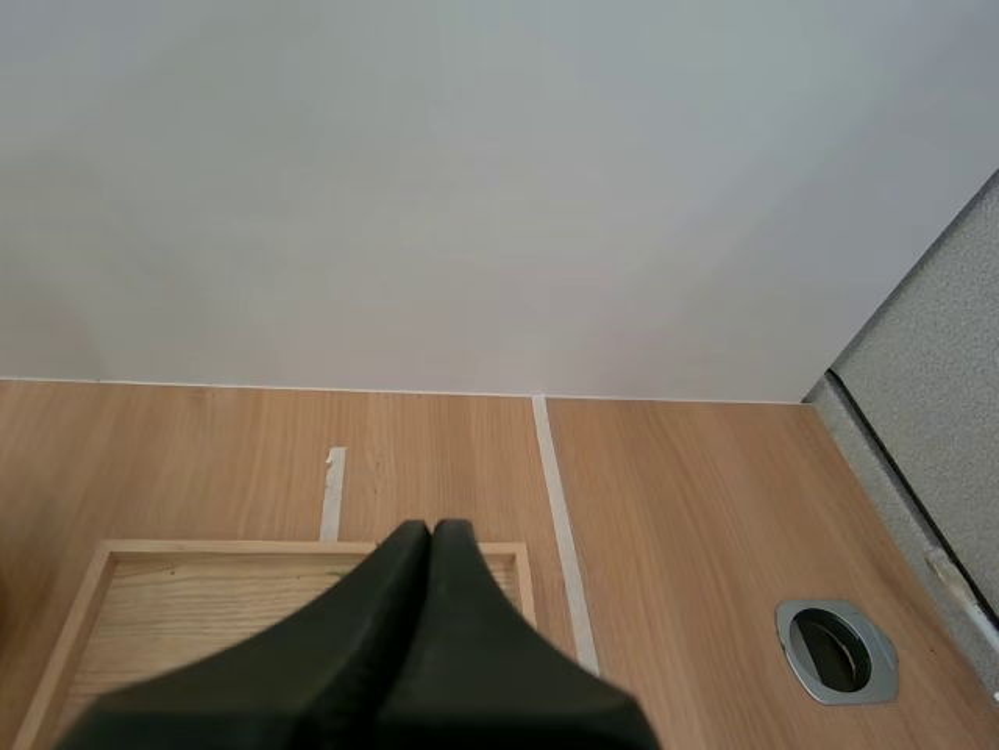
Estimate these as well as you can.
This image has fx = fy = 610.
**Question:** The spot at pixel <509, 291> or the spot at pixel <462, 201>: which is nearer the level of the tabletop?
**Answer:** the spot at pixel <509, 291>

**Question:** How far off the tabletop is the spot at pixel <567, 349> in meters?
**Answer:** 0.058 metres

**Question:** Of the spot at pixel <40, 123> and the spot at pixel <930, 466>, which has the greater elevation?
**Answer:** the spot at pixel <40, 123>

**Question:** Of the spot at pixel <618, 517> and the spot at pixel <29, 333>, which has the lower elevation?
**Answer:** the spot at pixel <618, 517>

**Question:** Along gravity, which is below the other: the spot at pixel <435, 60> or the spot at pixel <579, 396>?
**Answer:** the spot at pixel <579, 396>

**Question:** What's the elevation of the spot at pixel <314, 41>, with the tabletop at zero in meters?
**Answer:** 0.270 metres

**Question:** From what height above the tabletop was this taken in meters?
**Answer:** 0.378 metres

